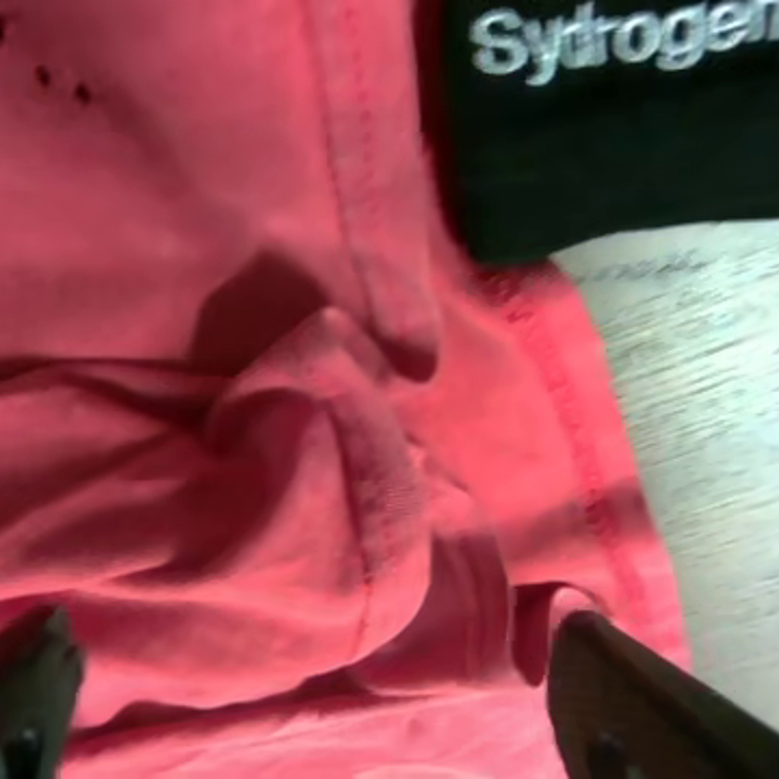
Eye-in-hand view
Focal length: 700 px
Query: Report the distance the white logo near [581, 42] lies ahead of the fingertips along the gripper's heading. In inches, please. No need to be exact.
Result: 2 in
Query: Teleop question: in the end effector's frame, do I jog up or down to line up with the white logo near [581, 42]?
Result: up
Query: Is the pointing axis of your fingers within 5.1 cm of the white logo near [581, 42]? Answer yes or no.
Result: no
